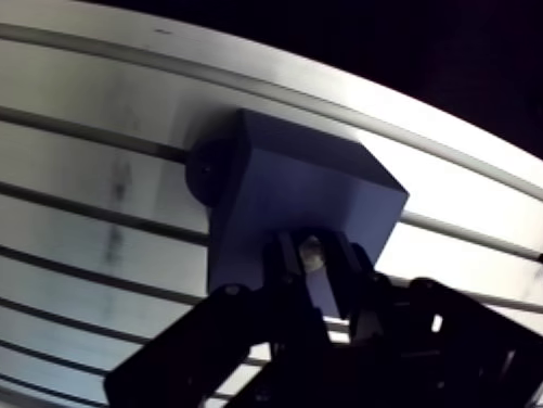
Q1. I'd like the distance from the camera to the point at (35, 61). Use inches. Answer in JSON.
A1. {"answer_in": 7.8}

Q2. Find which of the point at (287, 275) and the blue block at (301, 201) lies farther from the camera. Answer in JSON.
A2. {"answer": "blue block at (301, 201)"}

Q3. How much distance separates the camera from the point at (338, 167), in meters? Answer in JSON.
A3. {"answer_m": 0.177}

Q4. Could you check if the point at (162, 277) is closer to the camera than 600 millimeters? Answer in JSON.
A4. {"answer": true}

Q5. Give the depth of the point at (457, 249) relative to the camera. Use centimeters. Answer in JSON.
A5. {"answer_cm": 28.7}

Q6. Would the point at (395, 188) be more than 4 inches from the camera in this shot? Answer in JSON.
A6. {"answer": true}

